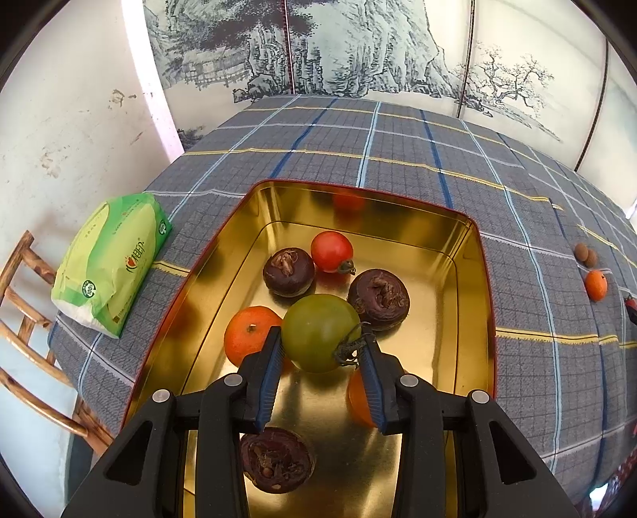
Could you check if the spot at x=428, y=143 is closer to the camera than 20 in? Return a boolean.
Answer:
true
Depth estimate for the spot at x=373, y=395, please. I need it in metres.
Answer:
About 0.077 m.
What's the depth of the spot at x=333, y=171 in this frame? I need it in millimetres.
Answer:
Approximately 276 mm.
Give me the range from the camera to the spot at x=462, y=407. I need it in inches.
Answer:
2.5 in, roughly.
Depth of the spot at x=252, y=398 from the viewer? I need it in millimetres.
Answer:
Depth: 69 mm.
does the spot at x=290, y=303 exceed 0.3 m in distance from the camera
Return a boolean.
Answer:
false
